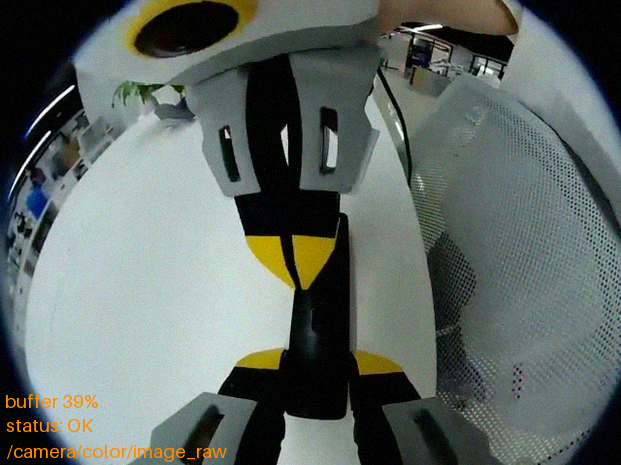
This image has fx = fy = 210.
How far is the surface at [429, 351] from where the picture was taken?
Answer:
about 12.7cm
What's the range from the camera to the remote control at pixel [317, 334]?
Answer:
about 11.9cm
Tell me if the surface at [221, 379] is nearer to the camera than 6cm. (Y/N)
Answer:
N
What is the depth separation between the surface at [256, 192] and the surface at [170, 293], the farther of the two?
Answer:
about 5.6cm
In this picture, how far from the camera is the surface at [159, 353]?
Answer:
about 11.7cm
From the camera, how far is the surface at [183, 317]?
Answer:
about 13.7cm
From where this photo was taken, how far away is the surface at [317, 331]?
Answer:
about 12.0cm
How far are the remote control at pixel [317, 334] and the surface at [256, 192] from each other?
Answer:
about 8.9cm
